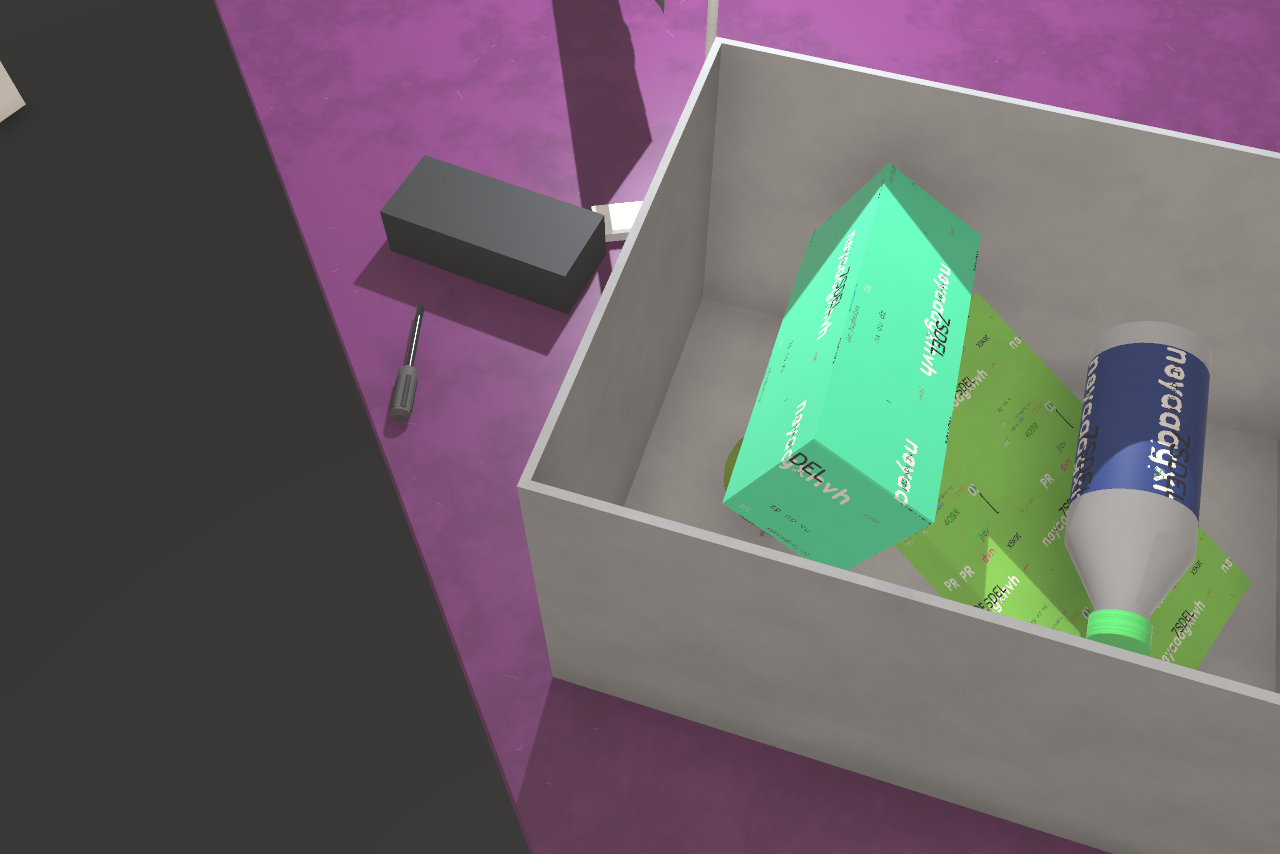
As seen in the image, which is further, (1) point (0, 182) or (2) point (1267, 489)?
(1) point (0, 182)

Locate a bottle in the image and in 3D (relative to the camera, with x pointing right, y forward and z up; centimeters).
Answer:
(1138, 475), at (25.5, 56.3, -2.5)

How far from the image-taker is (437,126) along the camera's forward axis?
2.907 ft

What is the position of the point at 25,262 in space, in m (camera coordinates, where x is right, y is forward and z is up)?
(-0.970, 1.738, 0.260)

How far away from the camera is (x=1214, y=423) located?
72.6 cm

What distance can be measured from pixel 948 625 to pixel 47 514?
55.40 inches

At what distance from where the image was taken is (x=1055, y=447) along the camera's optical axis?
63.3cm

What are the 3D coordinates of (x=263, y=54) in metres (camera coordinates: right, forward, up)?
(-0.320, 0.934, 0.316)

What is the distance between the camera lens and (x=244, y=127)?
1.906 m

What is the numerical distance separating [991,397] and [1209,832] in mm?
246

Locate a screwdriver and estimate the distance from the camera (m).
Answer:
(407, 375), 0.734 m

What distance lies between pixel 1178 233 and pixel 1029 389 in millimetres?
116

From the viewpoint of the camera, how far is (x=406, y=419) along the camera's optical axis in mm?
728

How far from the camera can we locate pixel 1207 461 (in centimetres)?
71.1

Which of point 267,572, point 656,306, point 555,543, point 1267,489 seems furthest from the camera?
point 267,572

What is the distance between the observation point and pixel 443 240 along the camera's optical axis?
77.4cm

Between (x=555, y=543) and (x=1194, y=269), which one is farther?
(x=1194, y=269)

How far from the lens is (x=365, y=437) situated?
5.117 feet

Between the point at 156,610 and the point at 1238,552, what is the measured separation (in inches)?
49.04
